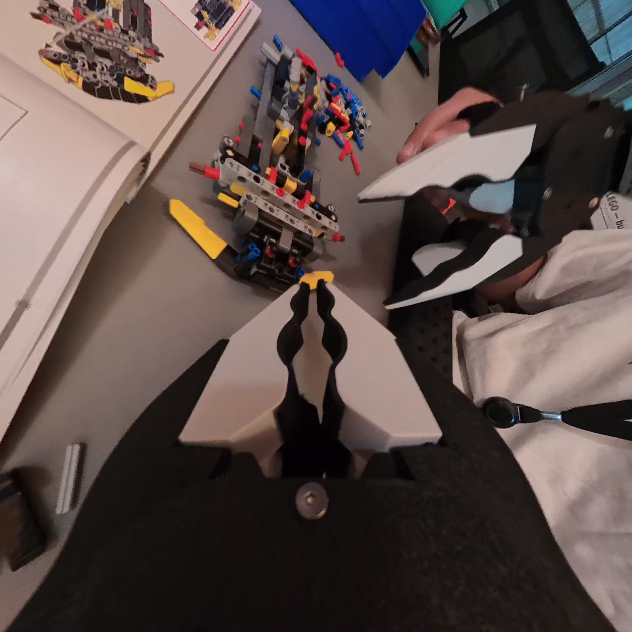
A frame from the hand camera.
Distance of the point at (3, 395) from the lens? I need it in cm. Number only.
9.2
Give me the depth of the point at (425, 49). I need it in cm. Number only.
74.5
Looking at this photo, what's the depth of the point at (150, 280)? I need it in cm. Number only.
14.1
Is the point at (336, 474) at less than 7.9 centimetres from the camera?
no
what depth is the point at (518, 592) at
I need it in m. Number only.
0.040
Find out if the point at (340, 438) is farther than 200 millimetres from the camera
no
